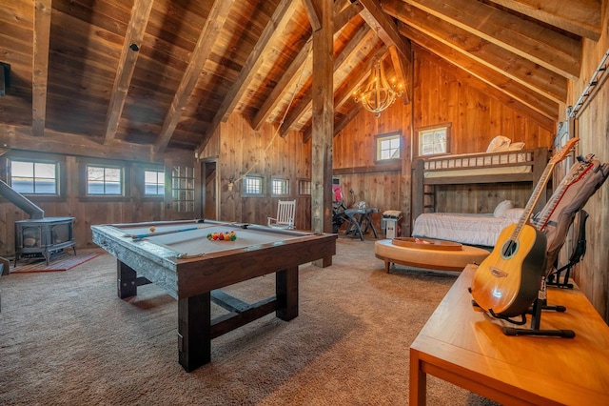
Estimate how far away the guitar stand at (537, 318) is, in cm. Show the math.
Endpoints: (502, 330), (575, 333)
Real size ≈ 31.6 cm
Apparent size = √((575 − 502)² + (333 − 330)²) = 73 px
Focal length ≈ 260 px
Depth = focal length × real size ÷ apparent size = 260 × 31.6 ÷ 73 = 112.5 cm
